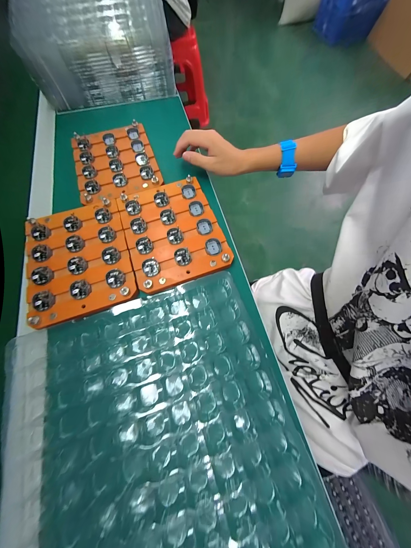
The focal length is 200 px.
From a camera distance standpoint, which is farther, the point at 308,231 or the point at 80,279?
the point at 308,231

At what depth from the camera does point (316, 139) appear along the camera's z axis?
346mm

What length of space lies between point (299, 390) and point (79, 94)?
2.521ft

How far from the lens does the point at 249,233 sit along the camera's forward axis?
46.69 inches

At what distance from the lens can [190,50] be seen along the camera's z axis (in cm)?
119.9

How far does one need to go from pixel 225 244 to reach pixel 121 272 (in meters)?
0.164

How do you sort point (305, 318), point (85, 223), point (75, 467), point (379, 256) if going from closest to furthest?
point (75, 467) → point (379, 256) → point (85, 223) → point (305, 318)

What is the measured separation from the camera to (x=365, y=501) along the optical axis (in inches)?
22.34

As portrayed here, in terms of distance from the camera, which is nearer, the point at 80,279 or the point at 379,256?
the point at 379,256

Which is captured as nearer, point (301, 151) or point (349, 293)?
point (349, 293)

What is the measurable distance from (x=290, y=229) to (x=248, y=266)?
12.88 inches

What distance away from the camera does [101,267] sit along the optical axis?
0.302m

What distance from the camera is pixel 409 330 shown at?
8.51 inches

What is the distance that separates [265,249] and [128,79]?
0.943 metres

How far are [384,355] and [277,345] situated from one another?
0.181 meters

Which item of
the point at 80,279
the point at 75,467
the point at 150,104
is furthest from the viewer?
the point at 150,104

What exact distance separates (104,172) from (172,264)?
237 mm

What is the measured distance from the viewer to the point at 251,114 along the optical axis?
1655 millimetres

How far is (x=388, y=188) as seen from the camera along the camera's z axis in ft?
0.740

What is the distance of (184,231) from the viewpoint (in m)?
0.328

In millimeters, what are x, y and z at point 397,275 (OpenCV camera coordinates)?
(194, 2, 202)

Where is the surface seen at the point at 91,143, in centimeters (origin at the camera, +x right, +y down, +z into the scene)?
(-23.5, -27.0, 41.0)

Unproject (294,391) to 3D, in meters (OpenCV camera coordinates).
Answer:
(0.160, 0.212, 0.364)
